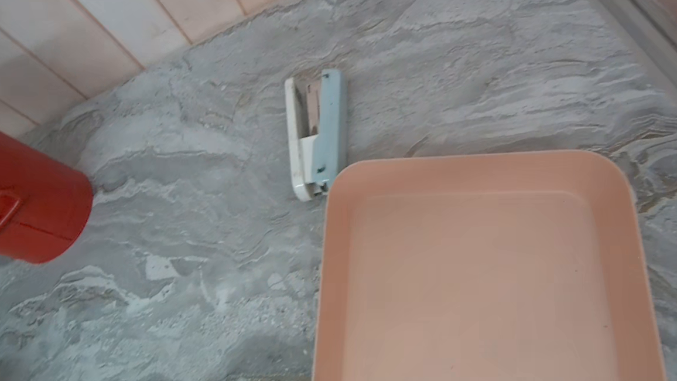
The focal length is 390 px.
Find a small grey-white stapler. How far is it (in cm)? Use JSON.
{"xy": [317, 135], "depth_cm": 31.5}
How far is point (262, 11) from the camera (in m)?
0.44
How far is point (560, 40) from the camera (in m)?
0.33
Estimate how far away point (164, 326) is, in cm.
31.4
